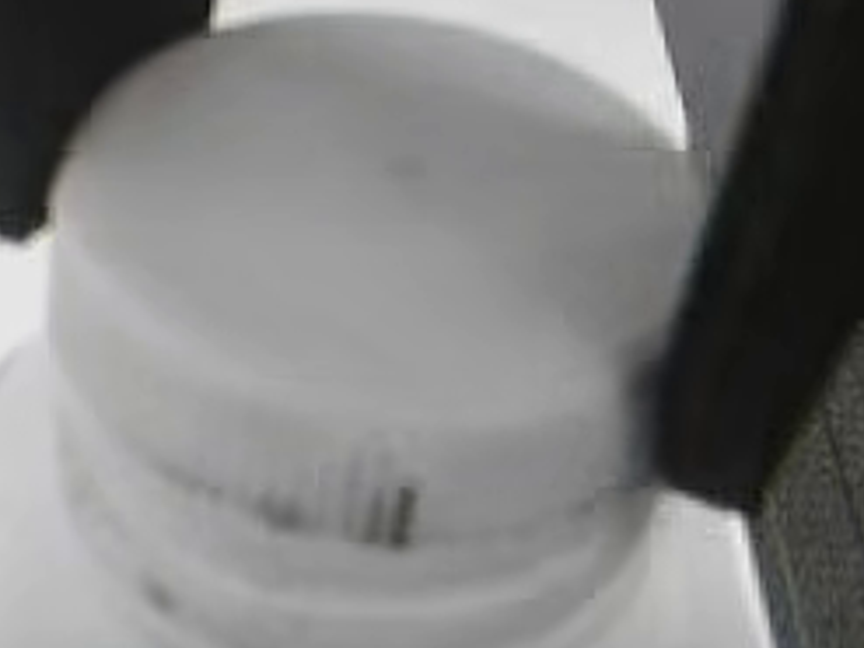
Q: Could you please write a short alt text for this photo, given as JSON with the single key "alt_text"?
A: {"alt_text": "Blurry close-up of a round, whitish lidded container between dark gripper fingers"}
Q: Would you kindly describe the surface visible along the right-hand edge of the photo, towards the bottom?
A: It is a dark grey, speckled surface that looks like carpet or textured flooring.
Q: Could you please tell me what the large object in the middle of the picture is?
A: It is a round, whitish container with a flat lid, seen from above.
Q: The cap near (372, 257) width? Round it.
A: 0.03 m
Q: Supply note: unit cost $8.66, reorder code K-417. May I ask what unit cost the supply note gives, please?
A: The supply note gives a unit cost of $8.66.
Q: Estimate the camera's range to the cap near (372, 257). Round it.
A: 0.09 m
